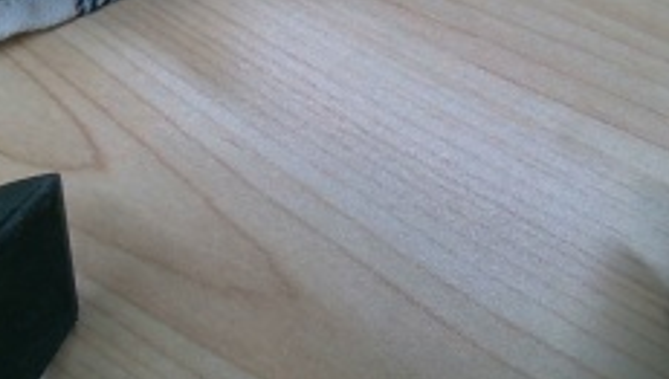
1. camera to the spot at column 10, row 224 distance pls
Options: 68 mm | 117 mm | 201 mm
68 mm
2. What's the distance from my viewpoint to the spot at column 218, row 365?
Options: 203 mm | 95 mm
95 mm
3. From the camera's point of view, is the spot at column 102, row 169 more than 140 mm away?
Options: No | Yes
No
